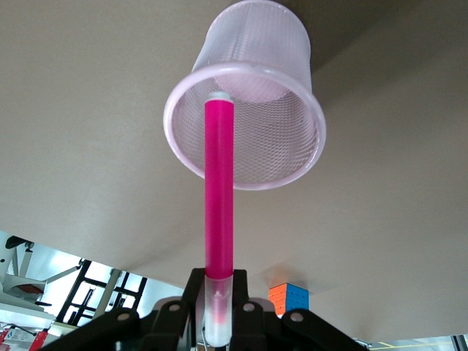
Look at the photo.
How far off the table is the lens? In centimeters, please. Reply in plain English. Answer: It's 20 cm up.
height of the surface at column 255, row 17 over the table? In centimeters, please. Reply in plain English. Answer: It's 3 cm up.
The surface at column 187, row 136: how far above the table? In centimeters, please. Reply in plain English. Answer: It's 8 cm up.
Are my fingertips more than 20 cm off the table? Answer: No.
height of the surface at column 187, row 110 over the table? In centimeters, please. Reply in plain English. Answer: It's 7 cm up.
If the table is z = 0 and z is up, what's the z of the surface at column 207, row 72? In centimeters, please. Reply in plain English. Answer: It's 9 cm up.
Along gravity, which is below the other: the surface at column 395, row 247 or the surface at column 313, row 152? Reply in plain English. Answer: It's the surface at column 395, row 247.
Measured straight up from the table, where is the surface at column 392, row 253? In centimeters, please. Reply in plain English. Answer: It's 0 cm up.
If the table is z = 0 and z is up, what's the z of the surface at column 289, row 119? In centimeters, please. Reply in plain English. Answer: It's 4 cm up.
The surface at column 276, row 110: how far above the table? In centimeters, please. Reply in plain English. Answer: It's 2 cm up.
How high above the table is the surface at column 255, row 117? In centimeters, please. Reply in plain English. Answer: It's 3 cm up.
